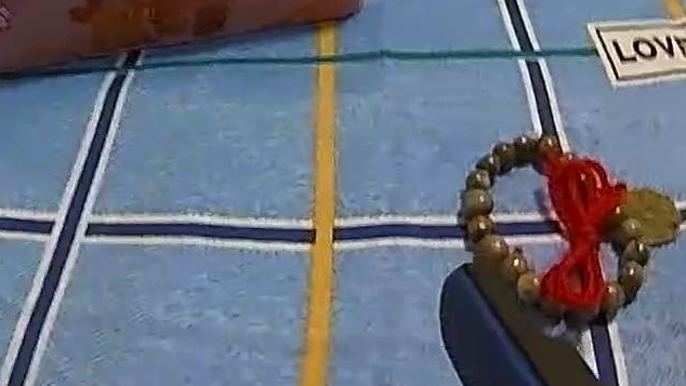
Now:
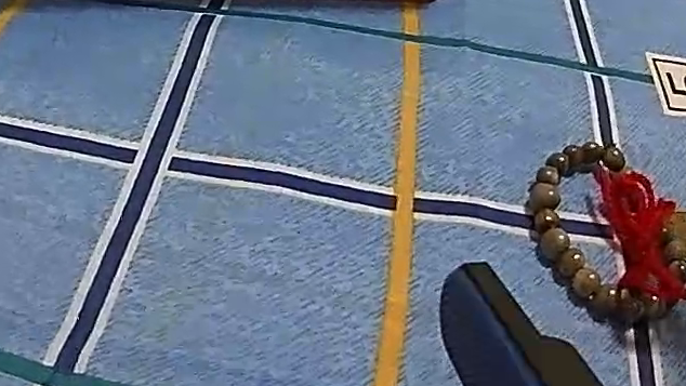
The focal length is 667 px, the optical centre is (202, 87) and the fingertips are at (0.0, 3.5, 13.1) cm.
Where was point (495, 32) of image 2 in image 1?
[416, 37]
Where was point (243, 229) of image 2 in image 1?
[158, 286]
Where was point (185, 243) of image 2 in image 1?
[102, 307]
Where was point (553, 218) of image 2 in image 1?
[487, 225]
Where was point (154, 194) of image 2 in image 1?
[71, 262]
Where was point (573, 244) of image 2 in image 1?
[512, 248]
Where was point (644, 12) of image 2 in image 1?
out of view
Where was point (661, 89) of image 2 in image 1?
[607, 60]
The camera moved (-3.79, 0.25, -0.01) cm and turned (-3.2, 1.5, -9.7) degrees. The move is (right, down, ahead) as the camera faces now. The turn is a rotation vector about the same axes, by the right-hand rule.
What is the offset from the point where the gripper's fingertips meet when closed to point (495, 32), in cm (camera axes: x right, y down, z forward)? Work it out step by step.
Match in image 1: (416, 37)
Lens distortion: too large to triangulate
Depth ≈ 25.1 cm
Right of the camera ≈ 11.9 cm
Down from the camera ≈ -2.2 cm
Offset = (right, down, depth) − fingertips = (11.9, -2.2, 25.1) − (0.0, 3.5, 13.1) = (11.9, -5.7, 12.0) cm
Would closing now pinch that exact spot? no
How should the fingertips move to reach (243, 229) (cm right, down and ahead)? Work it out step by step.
Match in image 1: (158, 286)
Lens distortion: small
Corrected for the turn = (158, 286) rotated by (3.2, -1.5, 9.7) degrees = (112, 235)
Parallax in x = 112 − 243 = -131 px
Pixels from centre = 112 − 202 = -90 px
Depth = (focal length × move right − pixels from centre × move ahead) / parallax = (667 × (-3.79) − (-90) × (-0.01)) / (-131) = (-2527.93 − 0.9) / (-131) = -2528.83 / (-131) = 19.3 cm
Right of the camera = (x − centre x) × depth / focal length = (243 − 202) × 19.3 / 667 = 1.2 cm
Down from the camera = (y − centre y) × depth / focal length = (229 − 87) × 19.3 / 667 = 4.1 cm
Offset = (right, down, depth) − fingertips = (1.2, 4.1, 19.3) − (0.0, 3.5, 13.1) = (1.2, 0.6, 6.2) cm
Would closing now pinch that exact spot? no
